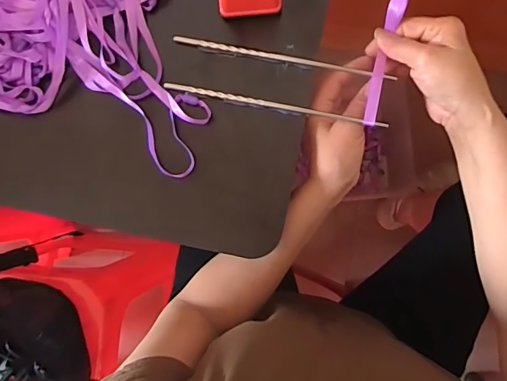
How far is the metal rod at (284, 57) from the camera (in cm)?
44.2
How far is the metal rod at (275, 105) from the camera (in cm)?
43.7
